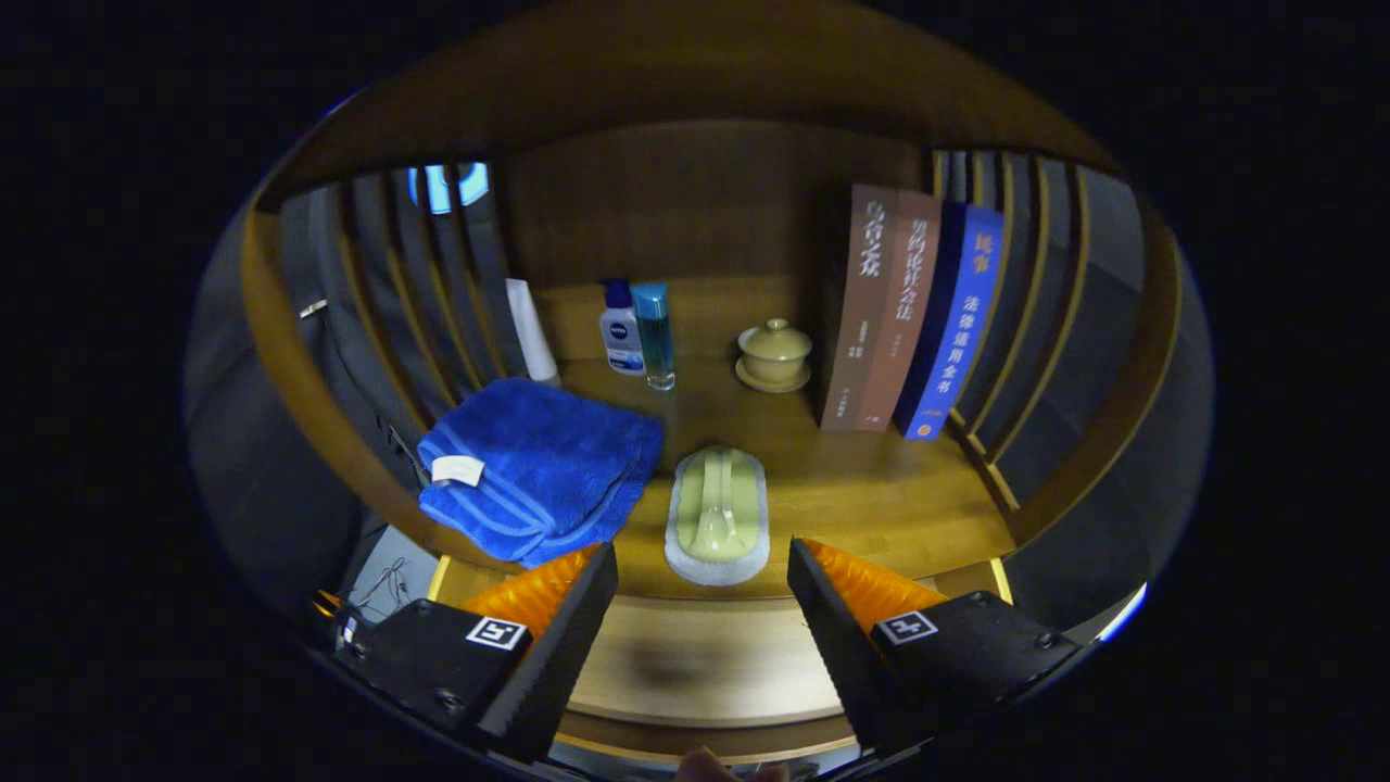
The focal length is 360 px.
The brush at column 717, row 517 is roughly 0.070 m across.
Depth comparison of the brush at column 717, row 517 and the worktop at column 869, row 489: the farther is the worktop.
